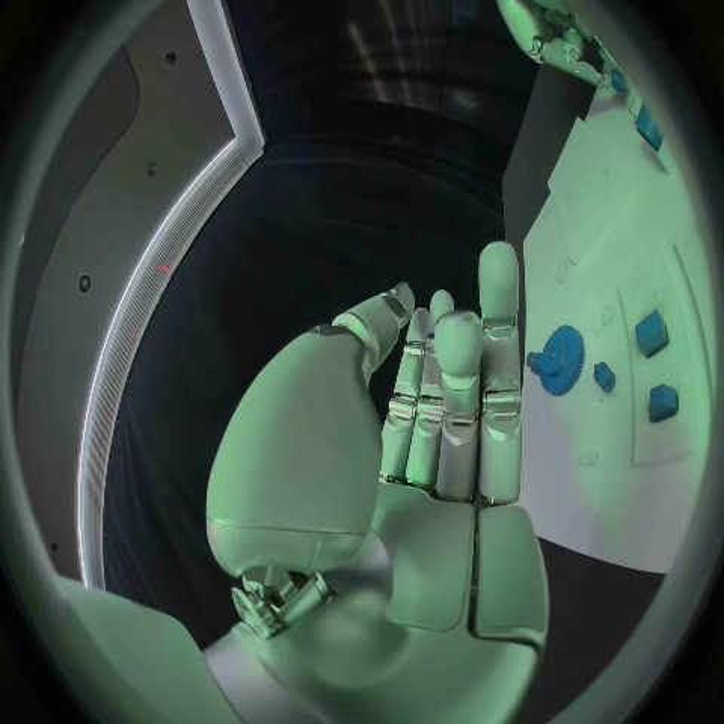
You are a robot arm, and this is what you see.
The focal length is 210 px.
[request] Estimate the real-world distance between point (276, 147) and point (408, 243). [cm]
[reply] 159.0 cm
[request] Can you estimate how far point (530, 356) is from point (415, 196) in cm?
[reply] 80.5 cm
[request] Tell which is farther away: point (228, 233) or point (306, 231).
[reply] point (228, 233)
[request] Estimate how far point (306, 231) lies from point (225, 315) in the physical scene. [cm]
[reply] 47.0 cm
